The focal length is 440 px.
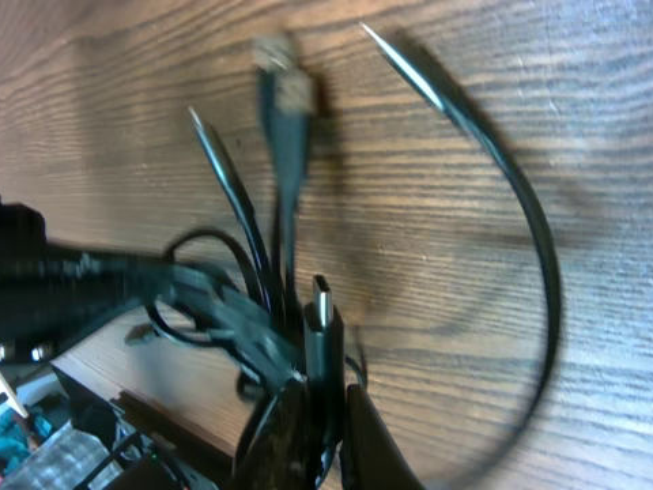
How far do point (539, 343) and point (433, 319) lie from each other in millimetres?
42

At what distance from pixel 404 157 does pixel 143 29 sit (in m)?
0.151

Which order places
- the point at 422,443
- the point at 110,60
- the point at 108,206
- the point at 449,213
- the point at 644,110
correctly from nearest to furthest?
the point at 644,110
the point at 449,213
the point at 422,443
the point at 110,60
the point at 108,206

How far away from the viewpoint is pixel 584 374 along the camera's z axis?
148 millimetres

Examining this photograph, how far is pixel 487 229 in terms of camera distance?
147mm

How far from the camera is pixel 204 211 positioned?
0.256 meters

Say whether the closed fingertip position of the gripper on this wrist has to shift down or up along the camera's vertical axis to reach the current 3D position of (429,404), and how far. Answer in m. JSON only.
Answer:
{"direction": "down", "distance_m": 0.041}

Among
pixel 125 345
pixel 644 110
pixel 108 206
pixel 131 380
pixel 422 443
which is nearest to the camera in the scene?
pixel 644 110

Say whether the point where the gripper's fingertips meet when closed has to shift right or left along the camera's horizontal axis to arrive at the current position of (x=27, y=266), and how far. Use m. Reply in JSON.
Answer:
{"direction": "left", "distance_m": 0.104}

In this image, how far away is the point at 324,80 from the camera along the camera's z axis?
0.163 metres

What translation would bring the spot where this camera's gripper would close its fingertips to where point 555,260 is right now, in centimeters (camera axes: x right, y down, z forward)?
(7.0, -2.9, 4.2)

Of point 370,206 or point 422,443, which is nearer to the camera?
point 370,206

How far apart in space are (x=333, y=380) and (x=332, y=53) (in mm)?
116

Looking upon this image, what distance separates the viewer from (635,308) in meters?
0.128

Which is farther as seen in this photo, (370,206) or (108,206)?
(108,206)

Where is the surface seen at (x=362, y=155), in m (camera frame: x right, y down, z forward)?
(0.014, -0.034, 0.167)

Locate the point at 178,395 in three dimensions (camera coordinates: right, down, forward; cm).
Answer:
(-14.5, 14.8, 43.7)

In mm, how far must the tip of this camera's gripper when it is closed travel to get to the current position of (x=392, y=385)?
131

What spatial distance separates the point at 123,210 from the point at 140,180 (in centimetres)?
5.0

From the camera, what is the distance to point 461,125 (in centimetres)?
13.7

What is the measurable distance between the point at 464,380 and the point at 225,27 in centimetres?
17.8

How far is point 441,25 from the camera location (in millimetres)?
127

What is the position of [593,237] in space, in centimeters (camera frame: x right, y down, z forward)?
(7.9, -0.2, 12.7)

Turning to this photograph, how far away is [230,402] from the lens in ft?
1.184

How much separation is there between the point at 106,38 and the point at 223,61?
0.312 ft

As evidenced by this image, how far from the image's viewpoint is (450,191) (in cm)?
15.0

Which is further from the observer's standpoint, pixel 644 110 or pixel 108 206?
pixel 108 206
